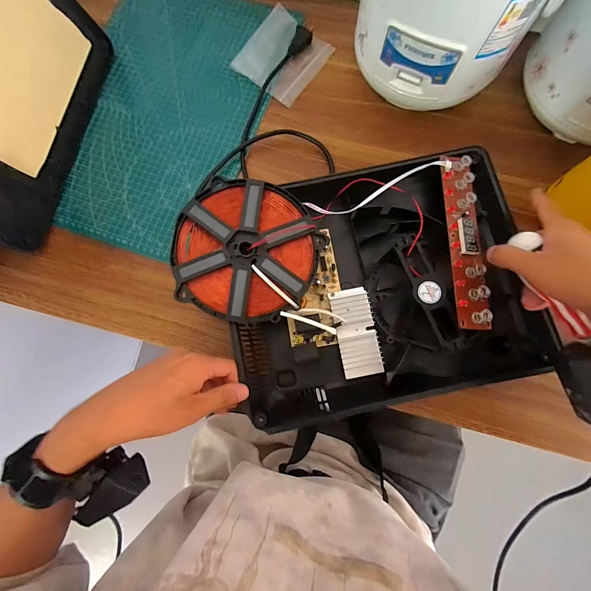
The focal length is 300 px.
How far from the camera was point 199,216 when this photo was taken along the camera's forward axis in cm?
32.7

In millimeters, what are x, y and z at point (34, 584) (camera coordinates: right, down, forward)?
(-209, 232, 239)

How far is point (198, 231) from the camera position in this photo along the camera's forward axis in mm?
332

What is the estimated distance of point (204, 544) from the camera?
0.237 m

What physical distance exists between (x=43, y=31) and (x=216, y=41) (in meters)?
0.225

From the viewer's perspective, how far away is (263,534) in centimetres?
26.2

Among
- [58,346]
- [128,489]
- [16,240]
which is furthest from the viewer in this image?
[58,346]

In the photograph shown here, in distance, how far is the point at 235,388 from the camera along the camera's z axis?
0.956ft

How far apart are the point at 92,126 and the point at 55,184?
0.101m

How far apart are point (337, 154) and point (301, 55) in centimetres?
18.1

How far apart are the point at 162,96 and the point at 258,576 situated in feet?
1.915

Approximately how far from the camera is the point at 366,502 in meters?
0.339

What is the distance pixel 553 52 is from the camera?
36.5 cm

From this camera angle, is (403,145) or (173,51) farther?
(173,51)

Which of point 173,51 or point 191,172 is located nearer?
point 191,172

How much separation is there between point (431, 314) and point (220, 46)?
509 mm

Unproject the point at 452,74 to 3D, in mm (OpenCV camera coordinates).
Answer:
(189, -266, 358)

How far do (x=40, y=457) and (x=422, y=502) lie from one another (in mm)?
482

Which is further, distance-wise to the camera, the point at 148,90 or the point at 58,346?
the point at 58,346

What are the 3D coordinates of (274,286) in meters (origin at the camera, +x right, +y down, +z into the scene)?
(-0.023, -0.010, 0.325)

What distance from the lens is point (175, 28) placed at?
47.2 centimetres

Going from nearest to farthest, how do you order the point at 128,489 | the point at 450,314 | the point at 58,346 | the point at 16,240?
the point at 128,489 → the point at 450,314 → the point at 16,240 → the point at 58,346

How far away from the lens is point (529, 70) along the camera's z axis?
1.328ft
